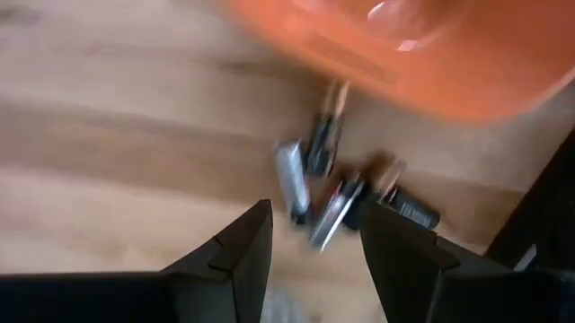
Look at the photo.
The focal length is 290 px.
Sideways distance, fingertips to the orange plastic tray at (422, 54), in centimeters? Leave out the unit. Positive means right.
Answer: +4.4
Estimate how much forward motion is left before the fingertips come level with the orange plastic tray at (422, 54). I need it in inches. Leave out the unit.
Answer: 1.4
